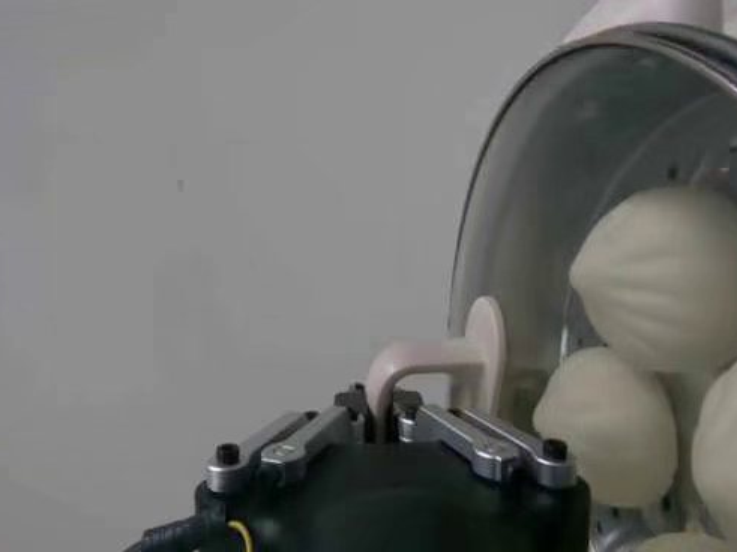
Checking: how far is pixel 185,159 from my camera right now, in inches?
18.6 inches.
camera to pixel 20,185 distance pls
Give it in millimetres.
460 millimetres.
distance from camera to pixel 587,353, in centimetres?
26.3 centimetres.
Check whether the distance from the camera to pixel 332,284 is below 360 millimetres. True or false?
False.
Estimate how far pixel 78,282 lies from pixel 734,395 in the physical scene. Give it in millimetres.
507 millimetres.
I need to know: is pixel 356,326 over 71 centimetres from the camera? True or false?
False.
